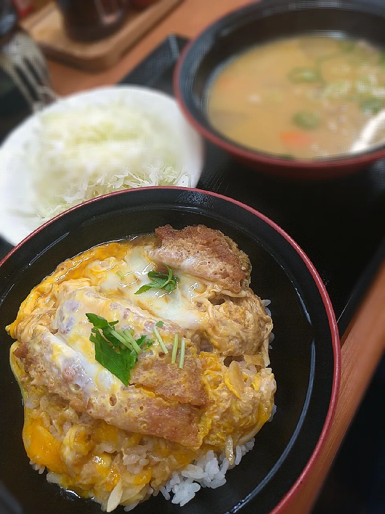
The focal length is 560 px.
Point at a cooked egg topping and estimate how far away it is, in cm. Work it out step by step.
Position in the image: (159, 385)
Edges: (32, 461), (247, 274)
Apparent size = sqrt((247 - 32)^2 + (461 - 274)^2) = 285 px
Real size ≈ 12.5 cm
Depth = focal length * real size / apparent size = 560 * 12.5 / 285 = 24.6 cm
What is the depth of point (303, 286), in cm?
26.1
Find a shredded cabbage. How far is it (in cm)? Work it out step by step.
Position in the image: (96, 157)
Edges: (25, 177), (173, 139)
Apparent size = sqrt((173 - 25)^2 + (177 - 139)^2) = 153 px
Real size ≈ 10.5 cm
Depth = focal length * real size / apparent size = 560 * 10.5 / 153 = 38.4 cm
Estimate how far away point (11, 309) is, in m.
0.261
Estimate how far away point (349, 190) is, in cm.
37.1
